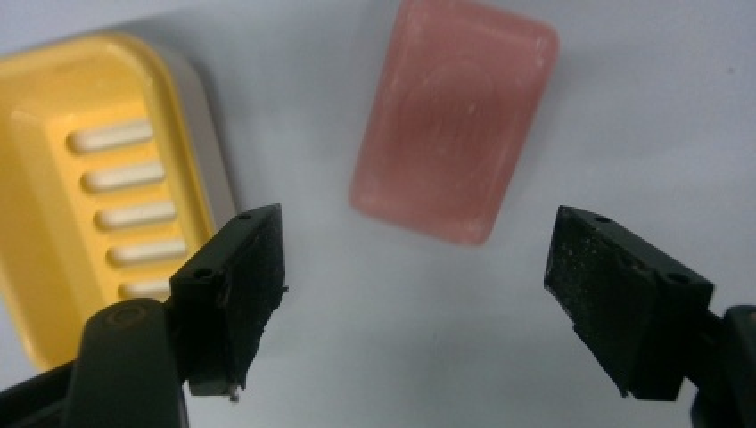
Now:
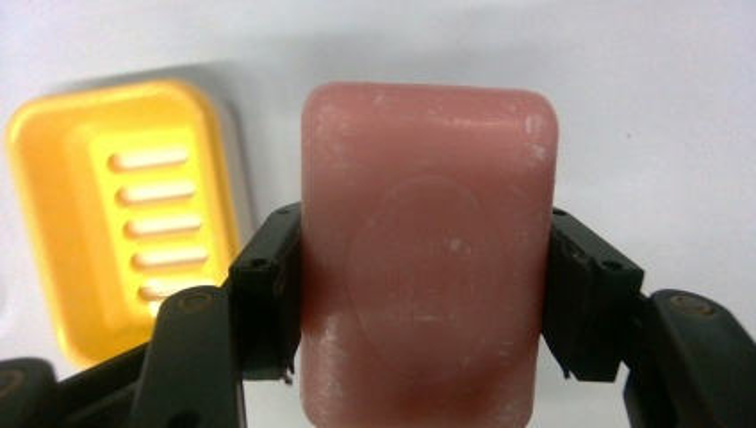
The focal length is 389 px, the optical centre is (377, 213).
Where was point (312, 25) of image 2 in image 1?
out of view
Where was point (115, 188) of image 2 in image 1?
[77, 173]
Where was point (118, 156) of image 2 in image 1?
[77, 135]
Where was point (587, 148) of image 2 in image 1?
[665, 95]
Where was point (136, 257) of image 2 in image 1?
[111, 253]
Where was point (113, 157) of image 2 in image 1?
[71, 137]
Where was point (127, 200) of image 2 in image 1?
[93, 188]
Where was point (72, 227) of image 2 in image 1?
[31, 222]
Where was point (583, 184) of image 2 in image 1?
[659, 144]
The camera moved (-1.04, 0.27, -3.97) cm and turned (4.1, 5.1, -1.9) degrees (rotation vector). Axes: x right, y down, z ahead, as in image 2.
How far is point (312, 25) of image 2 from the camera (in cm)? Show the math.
In image 1: out of view, so can't triangulate
Estimated depth ~ 18.9 cm
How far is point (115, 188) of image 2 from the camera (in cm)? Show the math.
In image 1: (77, 173)
Lens distortion: small
With the camera's turn undone = (77, 173) rotated by (-4.1, -5.1, 1.9) degrees = (21, 188)
Parallax in x = 21 - 115 = -94 px
Pixels from centre = 21 - 377 = -356 px
Depth = (focal length * move right - pixels from centre * move ahead) / parallax = (389 * (-1.04) - (-356) * (-3.97)) / (-94) = (-404.56 - 1413.32) / (-94) = -1817.88 / (-94) = 19.3 cm
